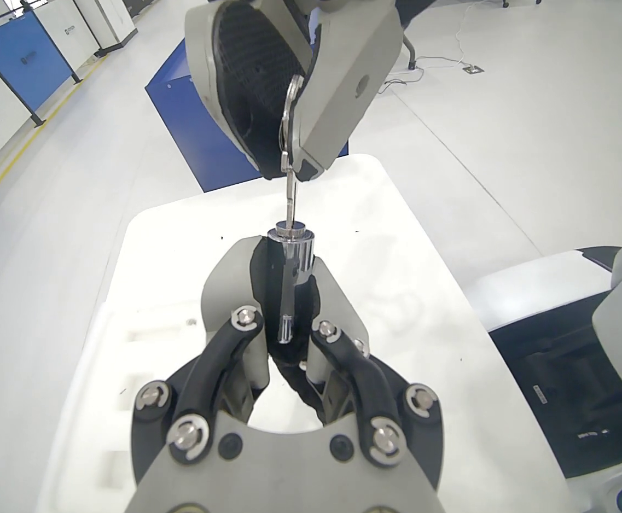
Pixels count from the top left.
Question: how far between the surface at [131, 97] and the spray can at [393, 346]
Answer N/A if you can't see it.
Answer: N/A

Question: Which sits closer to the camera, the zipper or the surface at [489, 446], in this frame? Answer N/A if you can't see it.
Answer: N/A

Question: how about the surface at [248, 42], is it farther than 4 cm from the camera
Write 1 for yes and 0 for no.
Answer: 1

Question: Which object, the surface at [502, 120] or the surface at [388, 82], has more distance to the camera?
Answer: The surface at [388, 82]

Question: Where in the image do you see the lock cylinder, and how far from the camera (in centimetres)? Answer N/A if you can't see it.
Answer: [294, 246], 11 cm

